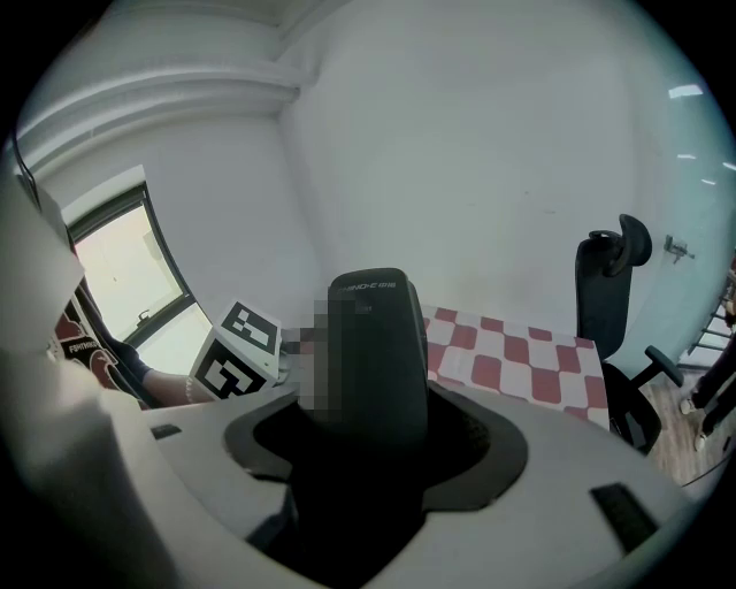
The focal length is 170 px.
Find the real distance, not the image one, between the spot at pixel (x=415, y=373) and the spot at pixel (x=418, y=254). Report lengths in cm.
106.5
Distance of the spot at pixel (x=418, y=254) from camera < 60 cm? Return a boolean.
False
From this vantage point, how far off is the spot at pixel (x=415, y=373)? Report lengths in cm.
8.0
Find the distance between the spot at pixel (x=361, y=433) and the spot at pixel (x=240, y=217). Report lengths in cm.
143.8
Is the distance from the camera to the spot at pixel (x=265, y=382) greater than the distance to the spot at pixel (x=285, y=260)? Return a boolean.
False
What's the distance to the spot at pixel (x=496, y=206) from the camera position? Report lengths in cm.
68.2
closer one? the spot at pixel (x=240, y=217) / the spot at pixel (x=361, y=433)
spot at pixel (x=361, y=433)
